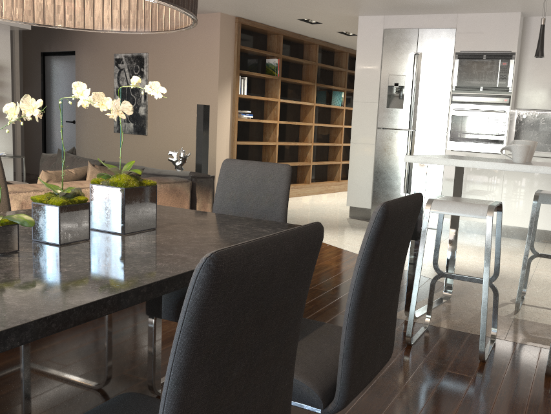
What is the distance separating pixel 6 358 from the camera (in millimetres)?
1575

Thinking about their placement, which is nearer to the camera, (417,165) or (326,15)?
(417,165)

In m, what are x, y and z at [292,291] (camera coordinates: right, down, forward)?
(0.03, 0.15, 1.00)

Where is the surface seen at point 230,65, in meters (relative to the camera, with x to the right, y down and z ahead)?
(-0.59, -1.87, 7.64)

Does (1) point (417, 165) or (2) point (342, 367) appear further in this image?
(1) point (417, 165)

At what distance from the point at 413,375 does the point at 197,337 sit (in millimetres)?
2096

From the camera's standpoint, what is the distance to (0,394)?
61.9 inches

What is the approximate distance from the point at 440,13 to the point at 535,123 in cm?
172

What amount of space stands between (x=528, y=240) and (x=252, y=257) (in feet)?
10.5

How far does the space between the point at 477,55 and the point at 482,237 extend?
2061 millimetres

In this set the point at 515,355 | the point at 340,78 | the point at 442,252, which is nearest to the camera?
the point at 515,355

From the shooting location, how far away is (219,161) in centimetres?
771

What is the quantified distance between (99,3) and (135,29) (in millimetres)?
415

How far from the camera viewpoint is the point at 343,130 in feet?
32.7

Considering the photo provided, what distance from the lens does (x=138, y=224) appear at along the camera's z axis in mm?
1908

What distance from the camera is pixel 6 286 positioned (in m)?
1.28

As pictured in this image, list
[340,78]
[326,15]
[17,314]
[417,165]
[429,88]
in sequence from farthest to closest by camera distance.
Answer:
[340,78] > [326,15] > [429,88] > [417,165] > [17,314]

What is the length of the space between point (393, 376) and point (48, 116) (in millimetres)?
9042

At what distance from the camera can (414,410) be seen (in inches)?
90.9

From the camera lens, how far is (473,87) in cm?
634

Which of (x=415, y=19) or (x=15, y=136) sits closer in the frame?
(x=415, y=19)

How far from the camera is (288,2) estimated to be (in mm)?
6453

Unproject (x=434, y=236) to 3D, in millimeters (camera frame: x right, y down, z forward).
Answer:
(1778, 329, 6227)
